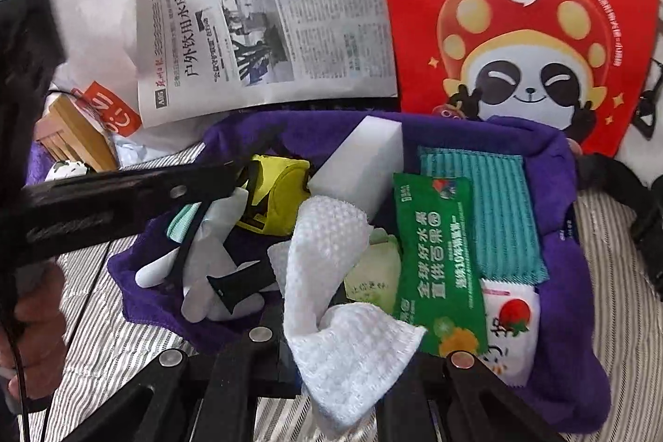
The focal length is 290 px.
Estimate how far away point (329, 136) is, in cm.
26.3
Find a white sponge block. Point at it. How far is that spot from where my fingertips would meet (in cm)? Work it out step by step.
Where the fingertips would meet: at (318, 283), depth ≈ 12.9 cm
White sponge block: at (357, 167), depth ≈ 17.8 cm
Forward = object depth - fingertip depth = 17.8 - 12.9 = 4.9 cm
Right of the fingertips ≈ 2.5 cm
Down from the fingertips ≈ -5.9 cm
Distance = √(forward² + right² + down²) = √(4.9² + 2.5² + (-5.9)²) = 8.1 cm
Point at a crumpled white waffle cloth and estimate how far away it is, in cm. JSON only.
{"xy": [324, 260], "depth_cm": 10.2}
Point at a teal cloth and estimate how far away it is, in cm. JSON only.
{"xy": [498, 213], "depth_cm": 16.6}
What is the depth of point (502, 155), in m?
0.20
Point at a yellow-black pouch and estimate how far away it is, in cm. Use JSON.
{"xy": [278, 190], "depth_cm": 20.6}
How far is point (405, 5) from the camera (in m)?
0.17
